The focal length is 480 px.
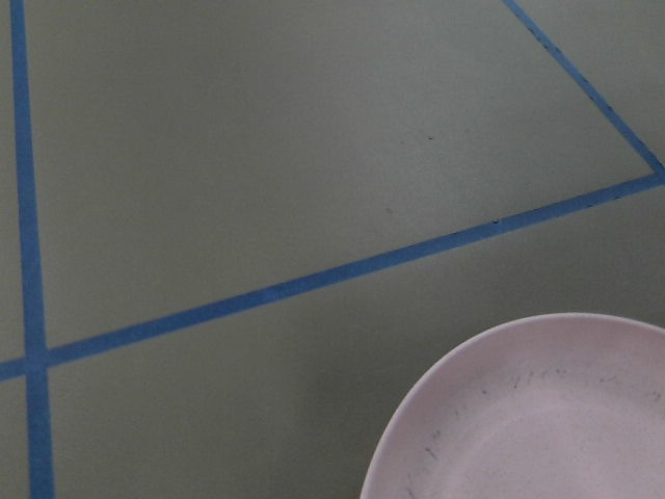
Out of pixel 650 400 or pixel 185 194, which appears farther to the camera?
pixel 185 194

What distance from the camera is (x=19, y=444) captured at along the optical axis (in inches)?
8.69

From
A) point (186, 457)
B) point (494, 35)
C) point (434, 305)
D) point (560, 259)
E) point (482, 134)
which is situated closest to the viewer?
point (186, 457)

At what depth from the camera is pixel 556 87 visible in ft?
1.218

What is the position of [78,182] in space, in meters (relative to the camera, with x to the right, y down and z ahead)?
(-0.156, -0.043, 0.297)

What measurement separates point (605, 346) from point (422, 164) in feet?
0.508

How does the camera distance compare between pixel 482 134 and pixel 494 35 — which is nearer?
pixel 482 134

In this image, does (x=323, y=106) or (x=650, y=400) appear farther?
(x=323, y=106)

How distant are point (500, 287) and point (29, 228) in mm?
274

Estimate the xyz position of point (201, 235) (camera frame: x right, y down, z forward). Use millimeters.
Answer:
(-77, -10, 284)

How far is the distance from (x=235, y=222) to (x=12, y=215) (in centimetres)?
12.9

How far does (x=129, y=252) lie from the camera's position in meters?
0.275

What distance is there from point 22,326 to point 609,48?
1.539ft

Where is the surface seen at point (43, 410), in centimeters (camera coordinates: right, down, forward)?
(-13.8, 7.5, 22.9)

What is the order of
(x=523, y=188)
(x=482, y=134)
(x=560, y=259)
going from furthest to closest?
(x=482, y=134)
(x=523, y=188)
(x=560, y=259)

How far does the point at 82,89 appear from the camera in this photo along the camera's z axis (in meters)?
0.337

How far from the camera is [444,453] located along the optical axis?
0.720 ft

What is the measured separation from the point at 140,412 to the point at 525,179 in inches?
10.59

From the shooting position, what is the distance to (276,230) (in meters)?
0.289

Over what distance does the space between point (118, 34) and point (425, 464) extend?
36.6cm

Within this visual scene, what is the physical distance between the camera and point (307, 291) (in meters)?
0.270

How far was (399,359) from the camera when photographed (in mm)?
254

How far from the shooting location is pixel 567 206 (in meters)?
0.312
